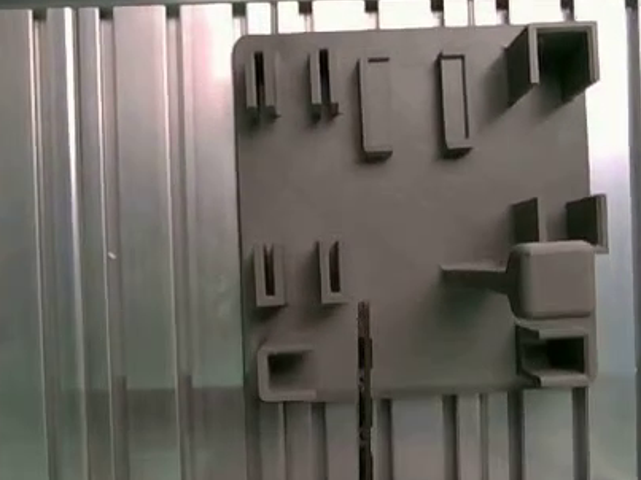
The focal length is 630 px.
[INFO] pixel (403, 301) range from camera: 14.5 inches
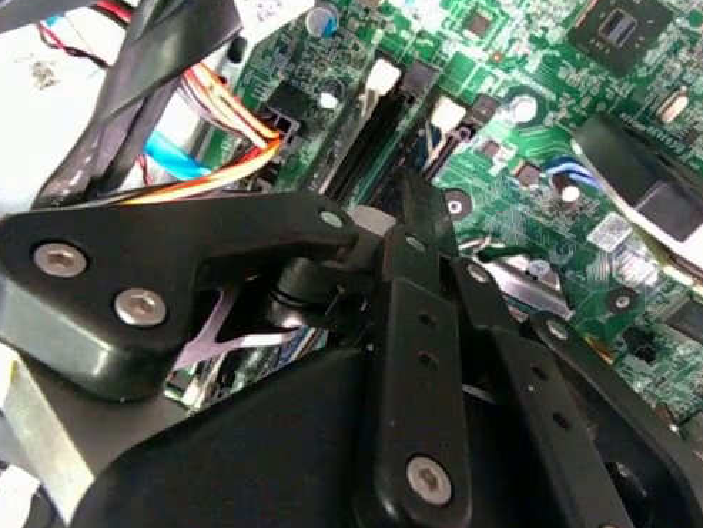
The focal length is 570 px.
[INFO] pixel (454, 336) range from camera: 3.8 inches
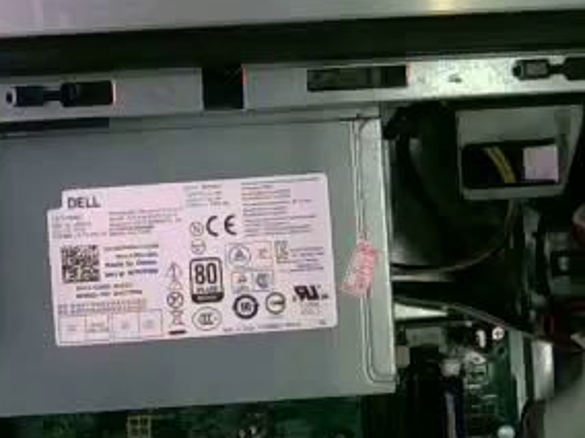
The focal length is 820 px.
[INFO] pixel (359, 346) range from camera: 9.2 inches
